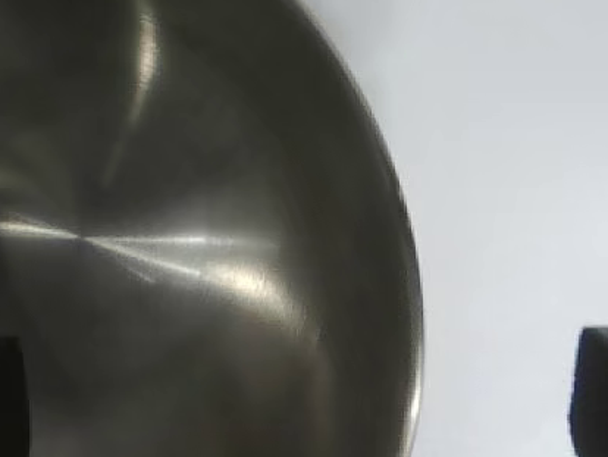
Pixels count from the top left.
> Is the point at [548, 331] more distant from the camera than 200 millimeters?
Yes.
> For this image, determine the depth of the point at [599, 157]. I need it in mm. Digits only.
255
> how far away is the point at [447, 72] from the camera in this shot
I need it in mm. Digits only.
254
> Find the distance between the point at [545, 415] and the camera. I need it in mm. Digits only.
265
